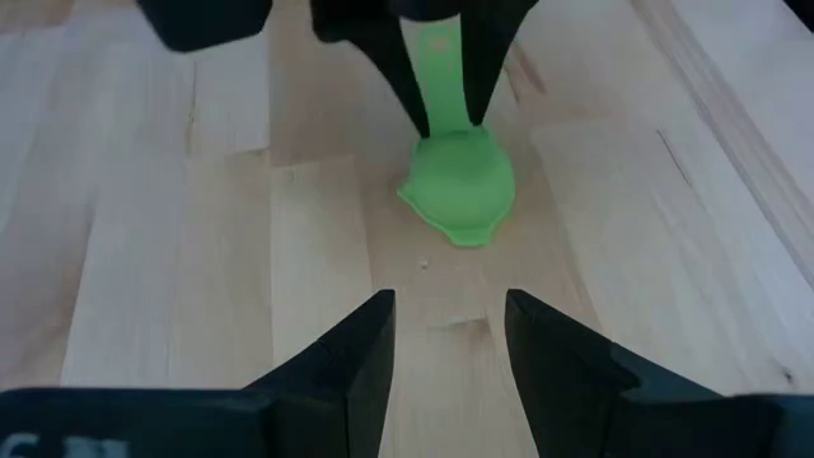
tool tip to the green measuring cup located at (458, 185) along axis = 86 mm.
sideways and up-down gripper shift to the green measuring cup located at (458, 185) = Right by 11 mm, up by 12 mm.
